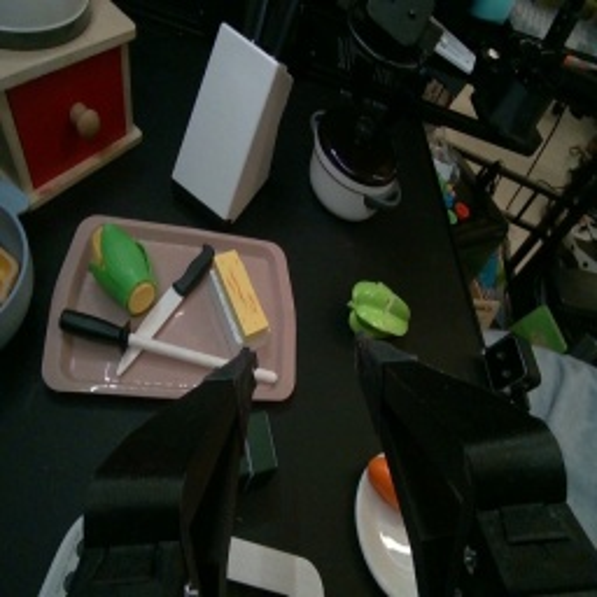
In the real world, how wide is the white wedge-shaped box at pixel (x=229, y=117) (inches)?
3.9in.
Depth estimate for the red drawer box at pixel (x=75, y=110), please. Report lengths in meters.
0.375m.
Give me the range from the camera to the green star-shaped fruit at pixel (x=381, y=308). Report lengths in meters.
0.415m.
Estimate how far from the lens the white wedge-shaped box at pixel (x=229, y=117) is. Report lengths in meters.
0.405m.
